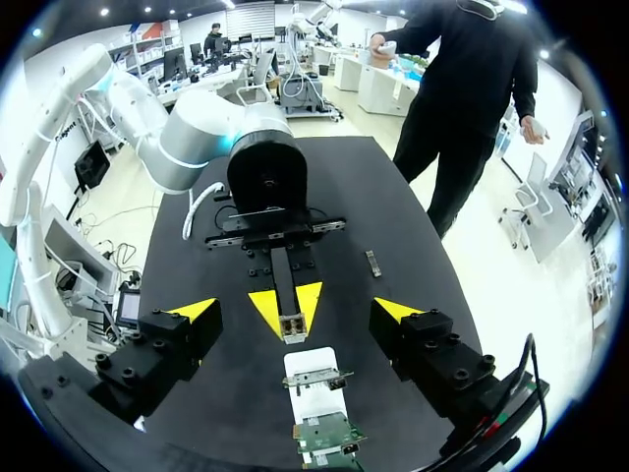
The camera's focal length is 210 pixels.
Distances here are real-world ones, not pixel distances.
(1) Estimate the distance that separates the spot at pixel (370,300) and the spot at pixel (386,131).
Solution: About 258 cm
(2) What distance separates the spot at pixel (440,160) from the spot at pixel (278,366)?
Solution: About 97 cm
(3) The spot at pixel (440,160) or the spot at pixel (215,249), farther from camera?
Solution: The spot at pixel (440,160)
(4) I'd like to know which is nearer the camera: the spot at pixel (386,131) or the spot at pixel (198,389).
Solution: The spot at pixel (198,389)
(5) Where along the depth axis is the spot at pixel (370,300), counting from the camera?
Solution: About 34 cm
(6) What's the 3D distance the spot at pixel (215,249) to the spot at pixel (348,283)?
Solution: About 27 cm
